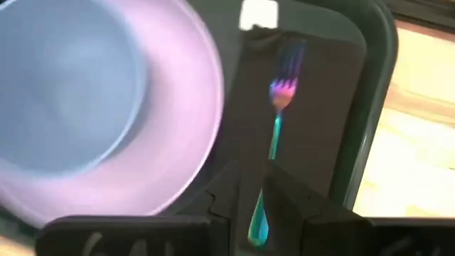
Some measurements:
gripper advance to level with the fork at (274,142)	0.121 m
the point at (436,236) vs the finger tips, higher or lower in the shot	lower
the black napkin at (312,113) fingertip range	0.153 m
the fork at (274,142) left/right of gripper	right
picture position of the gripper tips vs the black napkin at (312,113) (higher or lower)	lower
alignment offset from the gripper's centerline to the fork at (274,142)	right 0.036 m / down 0.040 m
